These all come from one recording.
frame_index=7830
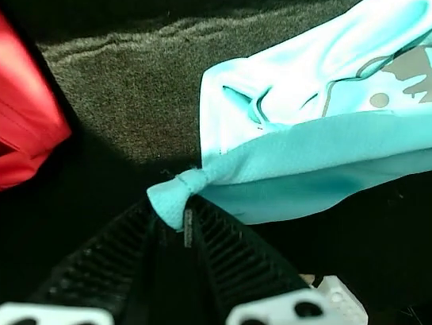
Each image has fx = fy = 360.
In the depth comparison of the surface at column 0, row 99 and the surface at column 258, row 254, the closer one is the surface at column 258, row 254.
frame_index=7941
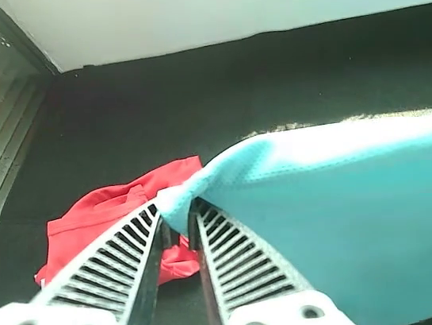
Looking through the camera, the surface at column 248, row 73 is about 58 centimetres away.
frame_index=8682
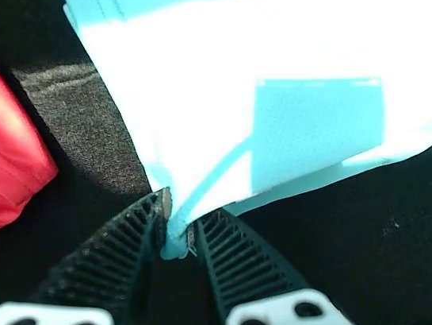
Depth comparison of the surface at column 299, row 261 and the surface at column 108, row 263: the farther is the surface at column 299, row 261.
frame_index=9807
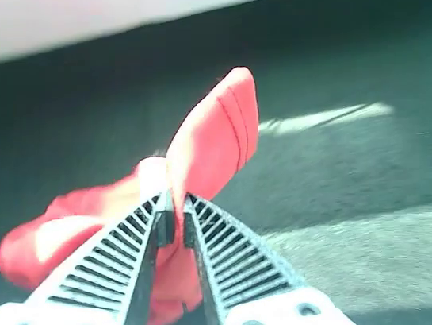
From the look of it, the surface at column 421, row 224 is 35 centimetres from the camera.
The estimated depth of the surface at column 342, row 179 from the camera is 38 centimetres.
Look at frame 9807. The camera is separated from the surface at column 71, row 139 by 44 centimetres.
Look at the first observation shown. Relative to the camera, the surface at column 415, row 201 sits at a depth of 25 centimetres.
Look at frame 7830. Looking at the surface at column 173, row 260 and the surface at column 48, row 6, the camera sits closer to the surface at column 48, row 6.
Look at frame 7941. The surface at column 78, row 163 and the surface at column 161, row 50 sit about 26 centimetres from each other.
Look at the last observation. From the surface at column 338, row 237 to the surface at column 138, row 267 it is 30 centimetres.
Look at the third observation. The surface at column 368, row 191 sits 22 centimetres from the camera.
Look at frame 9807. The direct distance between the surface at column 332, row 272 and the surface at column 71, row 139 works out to 33 centimetres.
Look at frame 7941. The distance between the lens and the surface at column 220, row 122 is 54 centimetres.
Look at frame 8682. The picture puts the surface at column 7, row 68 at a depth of 18 centimetres.
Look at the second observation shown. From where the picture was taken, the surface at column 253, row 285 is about 9 centimetres away.
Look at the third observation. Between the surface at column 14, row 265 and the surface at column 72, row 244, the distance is 5 centimetres.
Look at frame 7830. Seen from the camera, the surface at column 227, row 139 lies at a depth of 22 centimetres.
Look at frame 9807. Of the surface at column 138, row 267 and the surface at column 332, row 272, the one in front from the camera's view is the surface at column 138, row 267.
